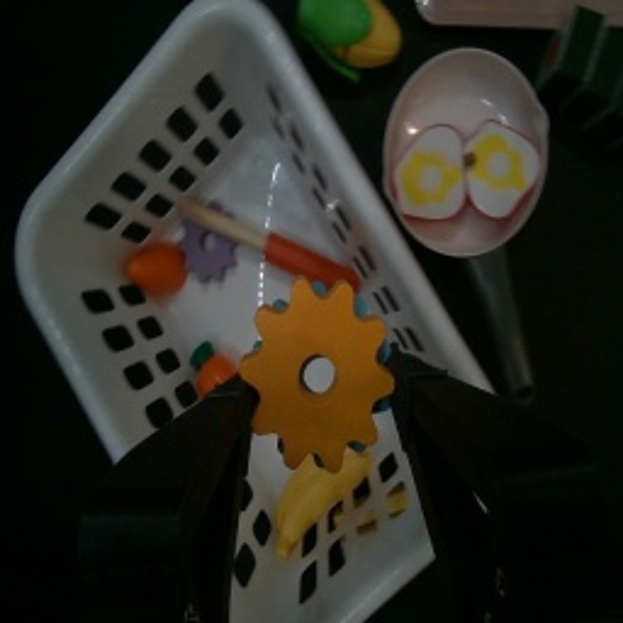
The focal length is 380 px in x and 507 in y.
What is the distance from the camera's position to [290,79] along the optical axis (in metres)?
0.208

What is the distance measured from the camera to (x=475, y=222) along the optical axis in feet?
0.934

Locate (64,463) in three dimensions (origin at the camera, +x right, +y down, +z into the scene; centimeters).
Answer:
(-25.0, 11.3, 38.1)

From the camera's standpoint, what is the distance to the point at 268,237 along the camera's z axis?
31.7 centimetres

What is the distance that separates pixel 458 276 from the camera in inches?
12.32

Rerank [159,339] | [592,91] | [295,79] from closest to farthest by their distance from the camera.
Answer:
[295,79] < [592,91] < [159,339]

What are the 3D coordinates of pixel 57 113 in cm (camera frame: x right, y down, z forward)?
(-23.9, -14.1, 35.2)

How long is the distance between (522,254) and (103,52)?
1.269 ft

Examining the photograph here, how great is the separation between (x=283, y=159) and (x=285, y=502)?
0.706ft

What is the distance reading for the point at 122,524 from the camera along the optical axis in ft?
0.228

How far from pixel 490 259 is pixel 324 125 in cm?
15.6

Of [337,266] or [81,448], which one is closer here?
[337,266]

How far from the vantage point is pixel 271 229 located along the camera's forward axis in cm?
33.1

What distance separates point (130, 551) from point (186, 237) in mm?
292

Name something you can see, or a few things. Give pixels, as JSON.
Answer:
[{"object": "stacked gears", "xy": [317, 368]}, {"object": "white slotted basket", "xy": [98, 200]}]

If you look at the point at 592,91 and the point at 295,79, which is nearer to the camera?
the point at 295,79

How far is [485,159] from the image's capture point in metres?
0.278

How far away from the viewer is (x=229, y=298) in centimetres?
34.1
